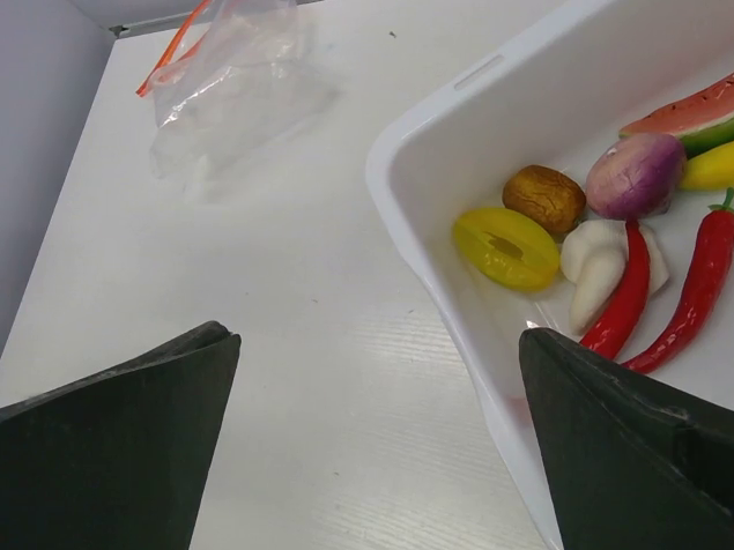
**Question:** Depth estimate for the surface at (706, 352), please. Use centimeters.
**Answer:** Close to 35.7 cm.

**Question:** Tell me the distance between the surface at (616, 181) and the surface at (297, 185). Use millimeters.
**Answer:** roughly 344 mm

